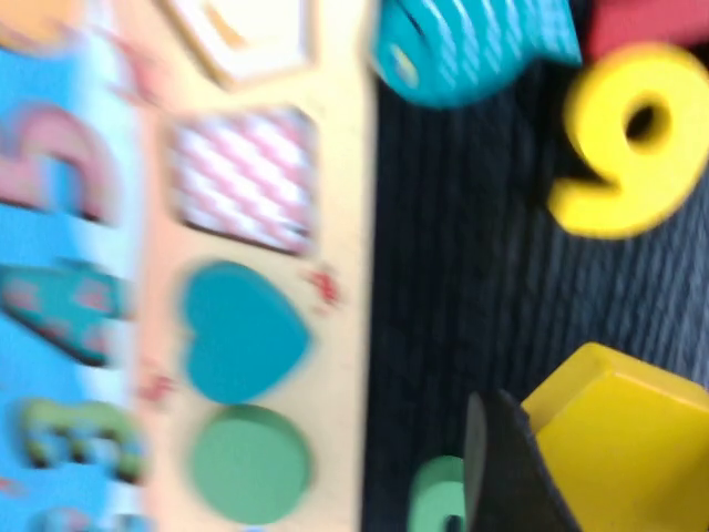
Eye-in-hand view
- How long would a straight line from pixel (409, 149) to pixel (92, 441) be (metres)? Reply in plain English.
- Close to 0.121 metres.
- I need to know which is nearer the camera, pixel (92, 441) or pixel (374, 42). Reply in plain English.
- Pixel (374, 42), I think.
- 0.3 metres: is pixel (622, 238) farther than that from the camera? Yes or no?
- no
